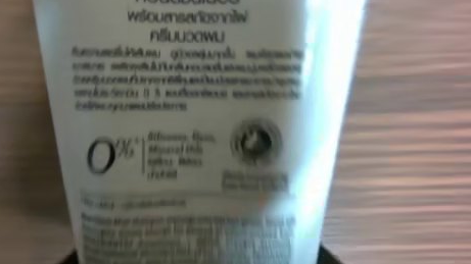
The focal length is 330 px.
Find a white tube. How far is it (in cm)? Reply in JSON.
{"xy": [198, 36], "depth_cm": 5.4}
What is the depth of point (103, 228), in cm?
6.2
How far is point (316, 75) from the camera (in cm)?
5.6
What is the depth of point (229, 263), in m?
0.063
